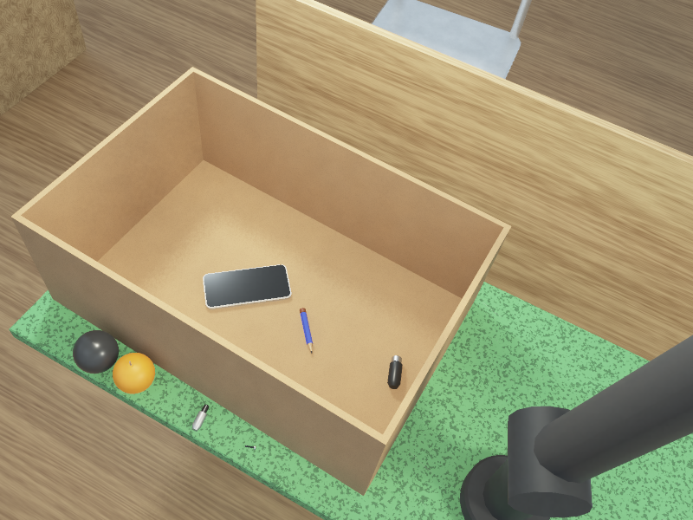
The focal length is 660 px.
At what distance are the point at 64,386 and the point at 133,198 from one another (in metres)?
0.819

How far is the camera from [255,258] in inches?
46.43

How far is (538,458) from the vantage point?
774 mm

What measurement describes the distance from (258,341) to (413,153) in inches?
22.45

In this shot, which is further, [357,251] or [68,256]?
[357,251]

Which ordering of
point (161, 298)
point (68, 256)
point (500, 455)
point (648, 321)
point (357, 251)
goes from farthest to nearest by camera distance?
point (648, 321), point (357, 251), point (161, 298), point (500, 455), point (68, 256)

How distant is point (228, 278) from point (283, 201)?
20.2 cm

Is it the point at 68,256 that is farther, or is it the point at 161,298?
the point at 161,298

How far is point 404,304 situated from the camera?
3.790 ft

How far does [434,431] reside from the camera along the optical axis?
3.384ft

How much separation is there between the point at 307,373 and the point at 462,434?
0.858 ft

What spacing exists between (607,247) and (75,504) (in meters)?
1.343

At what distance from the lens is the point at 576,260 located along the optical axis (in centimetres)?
141.2

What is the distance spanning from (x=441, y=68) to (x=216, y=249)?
1.745 feet

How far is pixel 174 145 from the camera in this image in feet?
3.879

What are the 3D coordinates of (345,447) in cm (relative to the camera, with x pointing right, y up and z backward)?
(-0.2, -24.5, -86.3)

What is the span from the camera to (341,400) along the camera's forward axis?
1.042 meters

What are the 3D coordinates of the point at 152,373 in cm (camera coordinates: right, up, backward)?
(-29.4, -17.2, -99.8)

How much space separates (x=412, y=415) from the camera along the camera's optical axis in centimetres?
104.3

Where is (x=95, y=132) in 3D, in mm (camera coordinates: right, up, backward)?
(-857, 437, -2254)

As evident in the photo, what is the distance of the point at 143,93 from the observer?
2.384 metres

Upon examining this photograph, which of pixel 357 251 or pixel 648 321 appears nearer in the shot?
pixel 357 251

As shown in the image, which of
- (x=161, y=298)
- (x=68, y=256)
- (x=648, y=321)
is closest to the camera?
(x=68, y=256)
